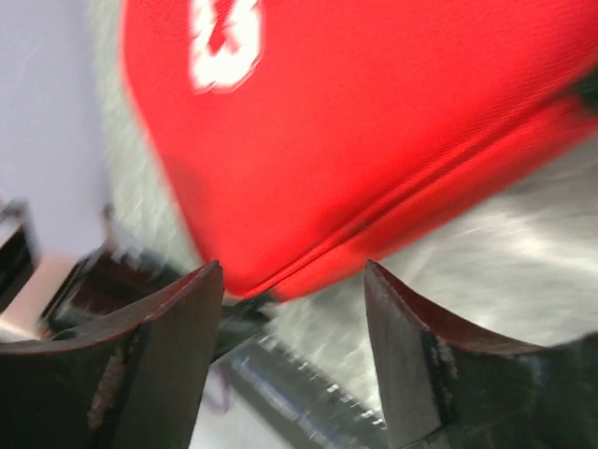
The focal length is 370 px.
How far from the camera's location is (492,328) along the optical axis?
0.213m

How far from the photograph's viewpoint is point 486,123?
110 mm

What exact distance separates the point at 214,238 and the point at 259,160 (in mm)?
70

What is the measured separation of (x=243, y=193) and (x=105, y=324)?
11.7 centimetres

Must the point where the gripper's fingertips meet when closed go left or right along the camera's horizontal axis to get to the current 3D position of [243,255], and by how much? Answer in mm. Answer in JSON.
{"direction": "left", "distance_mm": 31}

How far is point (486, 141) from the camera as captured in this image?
4.45 inches

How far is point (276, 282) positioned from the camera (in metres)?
0.202

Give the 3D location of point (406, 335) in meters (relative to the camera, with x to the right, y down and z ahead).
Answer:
(0.022, 0.025, 0.080)

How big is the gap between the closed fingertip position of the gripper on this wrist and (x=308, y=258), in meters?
0.029

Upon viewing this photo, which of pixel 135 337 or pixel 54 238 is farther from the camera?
pixel 54 238

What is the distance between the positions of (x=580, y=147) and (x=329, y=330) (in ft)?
0.739

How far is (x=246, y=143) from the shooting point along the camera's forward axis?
179 mm

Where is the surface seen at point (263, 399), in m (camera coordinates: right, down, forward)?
(-0.050, 0.203, 0.419)

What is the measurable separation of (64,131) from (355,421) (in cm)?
65.4

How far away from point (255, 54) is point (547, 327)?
19.9 cm

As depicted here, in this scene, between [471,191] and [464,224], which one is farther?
[464,224]

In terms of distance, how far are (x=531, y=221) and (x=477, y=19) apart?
12.1cm

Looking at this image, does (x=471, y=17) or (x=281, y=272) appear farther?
(x=281, y=272)

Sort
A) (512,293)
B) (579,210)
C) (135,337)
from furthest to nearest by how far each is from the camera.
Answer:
(512,293), (579,210), (135,337)

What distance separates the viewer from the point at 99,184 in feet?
2.309

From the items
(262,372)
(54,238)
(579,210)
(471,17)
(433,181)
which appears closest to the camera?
(471,17)

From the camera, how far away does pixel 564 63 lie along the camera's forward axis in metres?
0.094

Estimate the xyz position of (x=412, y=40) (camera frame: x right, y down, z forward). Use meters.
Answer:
(0.034, -0.058, 0.115)

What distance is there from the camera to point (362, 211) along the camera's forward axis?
146mm

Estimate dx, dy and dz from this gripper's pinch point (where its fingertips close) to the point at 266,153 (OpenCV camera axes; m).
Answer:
(-0.013, -0.051, 0.022)

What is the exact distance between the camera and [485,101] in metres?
0.107

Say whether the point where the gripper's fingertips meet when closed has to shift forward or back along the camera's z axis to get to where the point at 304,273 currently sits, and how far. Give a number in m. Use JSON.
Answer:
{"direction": "forward", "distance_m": 0.036}
